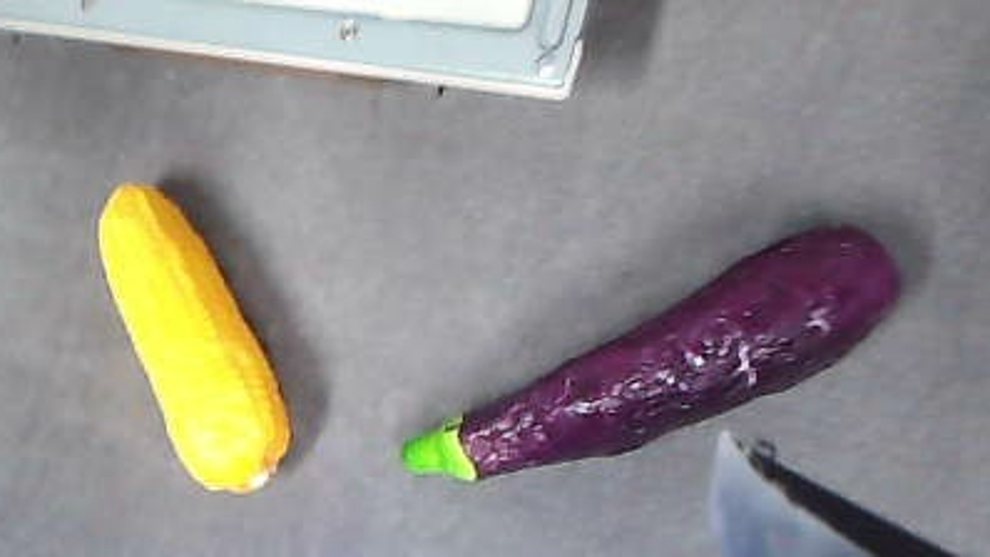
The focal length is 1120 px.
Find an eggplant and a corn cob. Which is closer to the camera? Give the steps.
Eggplant: at (685, 354), depth ≈ 35.7 cm
Corn cob: at (192, 336), depth ≈ 41.7 cm
Compare the depths: 35.7 < 41.7
Answer: eggplant
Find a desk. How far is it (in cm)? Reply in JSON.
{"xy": [921, 38], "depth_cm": 37.5}
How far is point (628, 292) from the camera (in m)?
0.40
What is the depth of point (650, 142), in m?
0.41
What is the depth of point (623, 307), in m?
0.40
